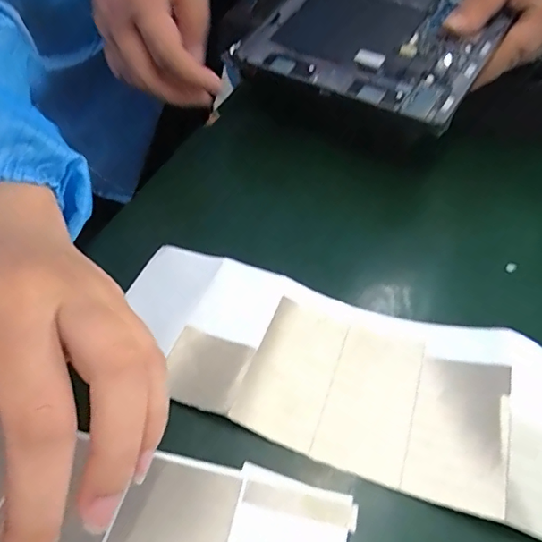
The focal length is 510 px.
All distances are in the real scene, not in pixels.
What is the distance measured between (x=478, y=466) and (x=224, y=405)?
4.41 inches

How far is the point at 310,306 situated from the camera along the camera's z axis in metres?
0.282

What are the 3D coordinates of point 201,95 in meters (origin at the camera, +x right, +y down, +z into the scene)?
(-0.048, -0.120, 0.344)

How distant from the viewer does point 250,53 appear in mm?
374

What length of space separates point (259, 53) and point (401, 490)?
0.308 metres

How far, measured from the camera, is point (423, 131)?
13.03 inches

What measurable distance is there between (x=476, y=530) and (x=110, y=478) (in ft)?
0.485

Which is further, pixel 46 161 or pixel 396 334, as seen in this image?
pixel 396 334

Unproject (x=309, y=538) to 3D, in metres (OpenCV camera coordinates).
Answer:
(0.015, 0.103, 0.196)

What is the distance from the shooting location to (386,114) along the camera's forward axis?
1.106 feet

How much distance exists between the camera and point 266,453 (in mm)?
224

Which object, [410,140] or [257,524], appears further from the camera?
[410,140]

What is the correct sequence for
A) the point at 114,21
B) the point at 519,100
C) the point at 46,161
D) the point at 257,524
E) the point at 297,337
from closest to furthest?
the point at 257,524 → the point at 46,161 → the point at 297,337 → the point at 114,21 → the point at 519,100

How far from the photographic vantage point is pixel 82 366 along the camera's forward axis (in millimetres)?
151

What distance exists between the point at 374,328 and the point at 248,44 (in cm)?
24.1

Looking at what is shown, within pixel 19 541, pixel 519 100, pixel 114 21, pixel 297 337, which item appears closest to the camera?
pixel 19 541

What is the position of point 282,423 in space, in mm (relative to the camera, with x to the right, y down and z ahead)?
(5, 70, 232)

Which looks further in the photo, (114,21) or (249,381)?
(114,21)

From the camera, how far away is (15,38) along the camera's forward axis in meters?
0.321

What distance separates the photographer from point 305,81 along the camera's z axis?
1.176ft

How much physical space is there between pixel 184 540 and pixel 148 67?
28.3 centimetres

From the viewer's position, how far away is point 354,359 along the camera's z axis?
26.5 cm

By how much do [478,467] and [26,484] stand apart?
179 millimetres
